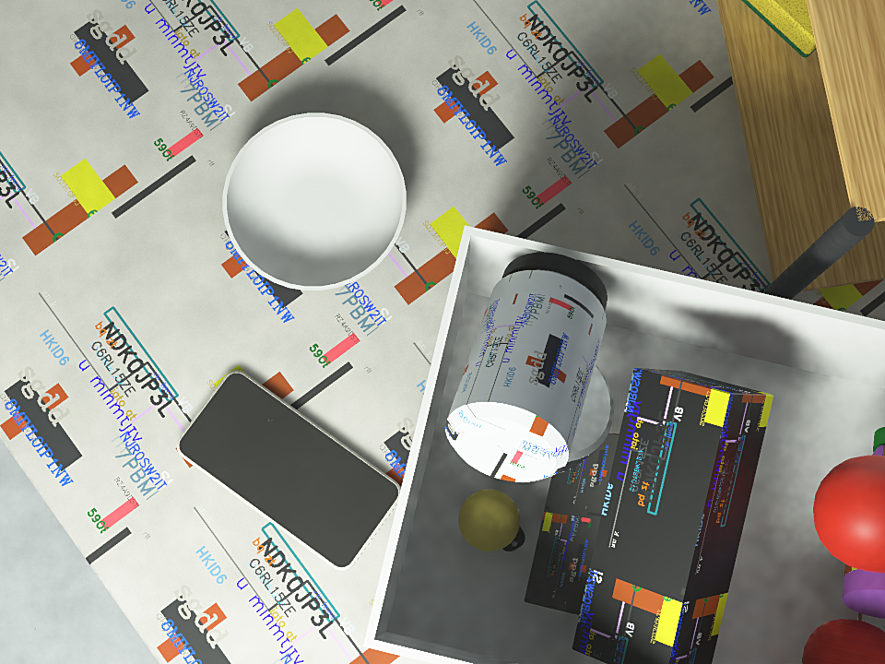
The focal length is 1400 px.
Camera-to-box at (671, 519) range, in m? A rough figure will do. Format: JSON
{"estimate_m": 0.85}
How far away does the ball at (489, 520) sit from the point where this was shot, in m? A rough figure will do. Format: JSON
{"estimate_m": 0.95}
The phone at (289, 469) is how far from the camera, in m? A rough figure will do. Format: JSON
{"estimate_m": 1.00}
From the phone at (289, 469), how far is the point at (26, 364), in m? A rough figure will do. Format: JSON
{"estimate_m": 0.21}
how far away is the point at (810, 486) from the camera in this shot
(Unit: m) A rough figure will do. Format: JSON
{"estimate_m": 1.00}
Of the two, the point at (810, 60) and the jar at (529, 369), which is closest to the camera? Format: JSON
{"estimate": "jar at (529, 369)"}
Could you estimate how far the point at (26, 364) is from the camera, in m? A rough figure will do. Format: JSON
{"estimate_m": 1.02}
